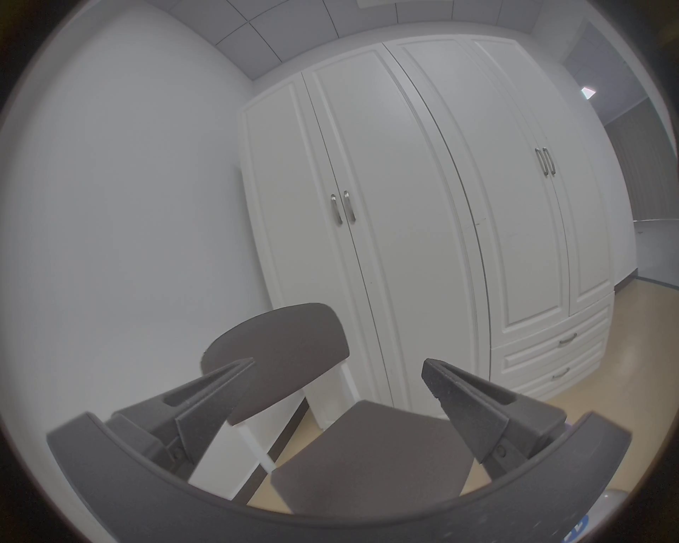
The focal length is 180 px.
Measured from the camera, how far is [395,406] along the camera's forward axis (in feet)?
2.08

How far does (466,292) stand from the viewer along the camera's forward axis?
520 millimetres

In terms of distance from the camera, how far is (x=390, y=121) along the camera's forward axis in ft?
1.67

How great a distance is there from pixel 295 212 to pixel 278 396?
1.895ft

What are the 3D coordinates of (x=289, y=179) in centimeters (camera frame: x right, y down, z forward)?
(-18.6, -35.1, 63.3)

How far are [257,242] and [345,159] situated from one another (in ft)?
1.51

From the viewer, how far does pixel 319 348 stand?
46.2 cm

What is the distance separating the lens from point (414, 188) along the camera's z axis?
524 mm

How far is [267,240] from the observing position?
27.21 inches

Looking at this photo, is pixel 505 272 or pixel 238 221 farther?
pixel 238 221

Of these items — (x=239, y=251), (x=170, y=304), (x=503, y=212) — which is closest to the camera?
(x=503, y=212)

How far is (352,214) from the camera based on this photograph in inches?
23.04

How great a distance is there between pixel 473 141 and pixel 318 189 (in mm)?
567

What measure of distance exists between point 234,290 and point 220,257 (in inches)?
6.55

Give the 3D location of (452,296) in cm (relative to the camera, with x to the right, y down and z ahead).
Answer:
(36.9, 7.8, 53.4)

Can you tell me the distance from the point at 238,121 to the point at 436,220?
98.2 centimetres

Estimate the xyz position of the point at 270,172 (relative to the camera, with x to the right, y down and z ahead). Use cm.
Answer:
(-27.2, -39.7, 65.1)

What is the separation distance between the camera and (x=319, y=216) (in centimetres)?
62.0

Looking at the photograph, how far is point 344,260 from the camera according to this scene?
2.023 feet

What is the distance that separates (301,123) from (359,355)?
0.93 metres

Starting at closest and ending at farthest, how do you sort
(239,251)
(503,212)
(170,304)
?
(503,212) → (170,304) → (239,251)

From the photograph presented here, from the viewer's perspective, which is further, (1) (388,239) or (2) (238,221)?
(2) (238,221)
